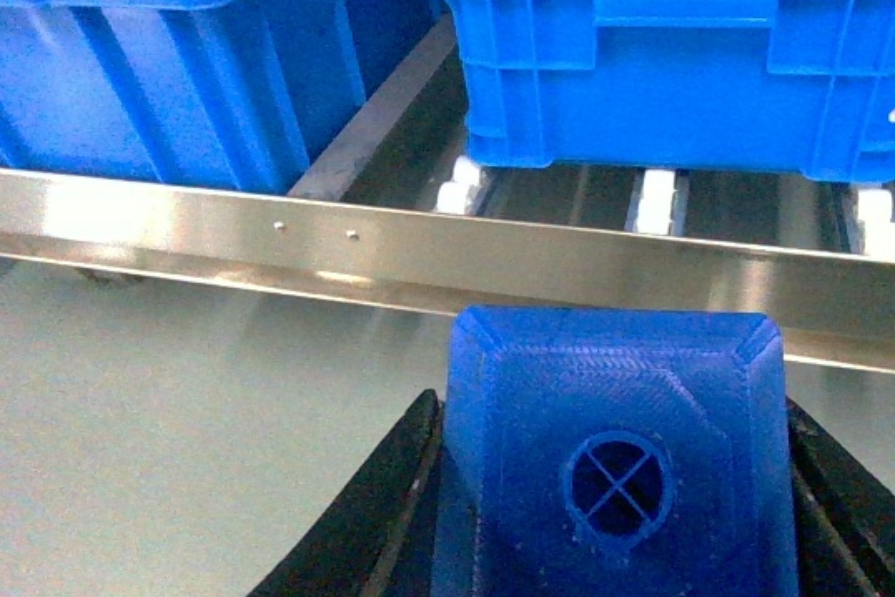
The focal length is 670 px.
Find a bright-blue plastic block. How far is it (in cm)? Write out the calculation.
Location: (616, 484)
Edge pixels: (443, 467), (787, 467)
Size in pixels = 787 − 443 = 344 px
True size ≈ 4.1 cm
Depth = focal length × true size / size in pixels = 670 × 4.1 / 344 = 8.0 cm
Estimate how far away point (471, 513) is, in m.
0.079
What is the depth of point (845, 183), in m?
0.456
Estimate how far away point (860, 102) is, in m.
0.423
